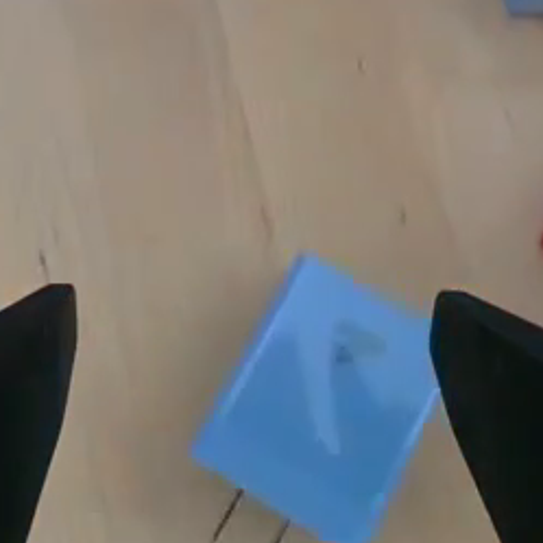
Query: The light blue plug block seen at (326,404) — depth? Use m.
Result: about 0.16 m
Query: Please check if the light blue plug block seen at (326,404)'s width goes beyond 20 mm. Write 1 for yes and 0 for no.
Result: 1
